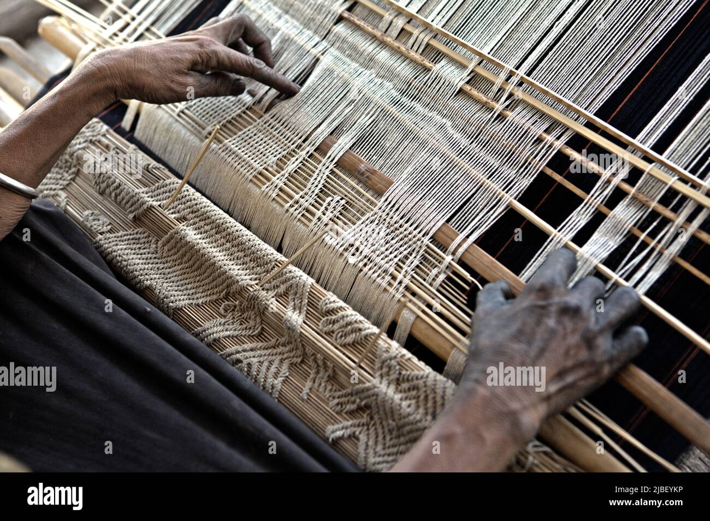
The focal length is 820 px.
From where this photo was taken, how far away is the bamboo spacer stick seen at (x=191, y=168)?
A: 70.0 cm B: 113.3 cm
A
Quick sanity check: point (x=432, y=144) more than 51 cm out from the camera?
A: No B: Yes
B
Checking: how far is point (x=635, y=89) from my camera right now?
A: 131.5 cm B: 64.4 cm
B
